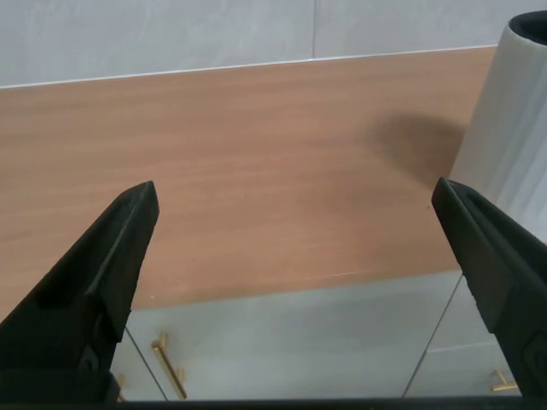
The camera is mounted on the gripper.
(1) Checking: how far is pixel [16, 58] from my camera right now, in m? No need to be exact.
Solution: The camera is 0.74m from pixel [16, 58].
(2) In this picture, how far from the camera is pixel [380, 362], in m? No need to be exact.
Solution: It's 0.56m away.
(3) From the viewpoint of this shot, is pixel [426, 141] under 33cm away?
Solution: No
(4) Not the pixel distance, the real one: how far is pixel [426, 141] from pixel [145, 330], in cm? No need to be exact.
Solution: ~47cm
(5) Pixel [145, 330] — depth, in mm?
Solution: It's roughly 386mm from the lens.
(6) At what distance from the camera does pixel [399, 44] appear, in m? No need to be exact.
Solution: Close to 0.83m.
